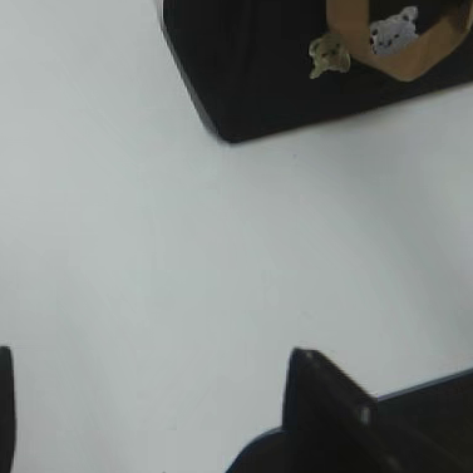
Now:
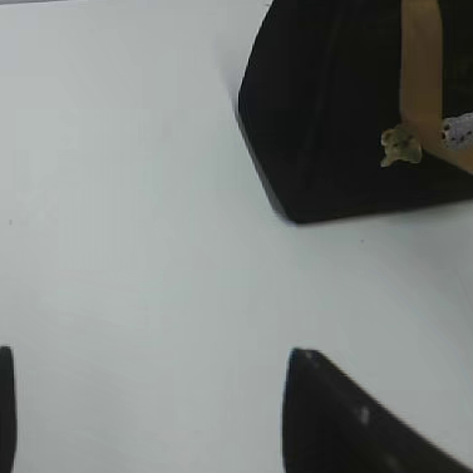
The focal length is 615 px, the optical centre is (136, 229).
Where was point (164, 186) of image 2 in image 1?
[92, 114]
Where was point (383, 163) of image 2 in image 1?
[312, 75]
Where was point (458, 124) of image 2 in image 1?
[385, 28]
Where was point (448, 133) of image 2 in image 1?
[376, 38]
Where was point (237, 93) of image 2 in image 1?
[161, 1]
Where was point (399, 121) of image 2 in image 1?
[327, 29]
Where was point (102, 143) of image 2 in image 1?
[21, 71]
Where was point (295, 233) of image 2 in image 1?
[230, 154]
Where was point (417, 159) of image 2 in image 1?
[345, 68]
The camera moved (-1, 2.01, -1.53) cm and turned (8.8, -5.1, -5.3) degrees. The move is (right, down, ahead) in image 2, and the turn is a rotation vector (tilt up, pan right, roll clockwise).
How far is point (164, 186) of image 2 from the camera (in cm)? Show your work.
Match in image 1: (92, 114)
Lens distortion: small
Without the rotation = (92, 114) rotated by (-8.8, 5.1, 5.3) degrees = (153, 209)
Disparity in y = 209 − 186 = 23 px
Pixels from centre = 209 − 229 = -20 px
Depth = (focal length × move down − pixels from centre × move ahead) ÷ disparity = (615 × 2.01 − (-20) × (-1.53)) ÷ 23 = (1236.15 − 30.6) ÷ 23 = 1205.55 ÷ 23 = 52.4 cm
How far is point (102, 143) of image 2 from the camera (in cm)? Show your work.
Match in image 1: (21, 71)
Lens distortion: small
Without the rotation = (21, 71) rotated by (-8.8, 5.1, 5.3) degrees = (89, 163)
Disparity in y = 163 − 143 = 20 px
Pixels from centre = 163 − 229 = -66 px
Depth = (focal length × move down − pixels from centre × move ahead) ÷ disparity = (615 × 2.01 − (-66) × (-1.53)) ÷ 20 = (1236.15 − 100.98) ÷ 20 = 1135.17 ÷ 20 = 56.8 cm
